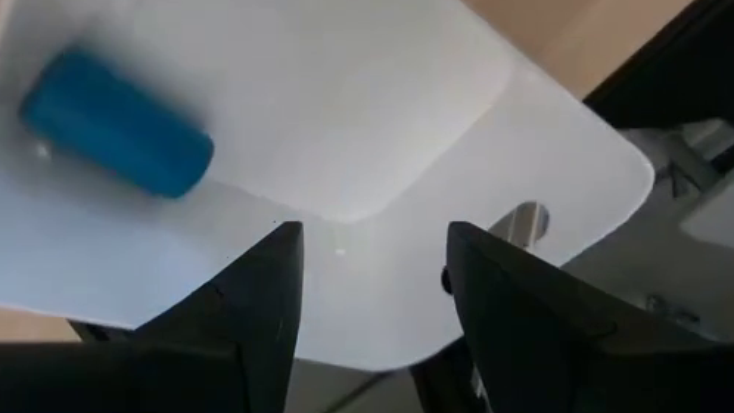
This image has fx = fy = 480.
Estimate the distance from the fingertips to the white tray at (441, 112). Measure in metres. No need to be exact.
0.13 m
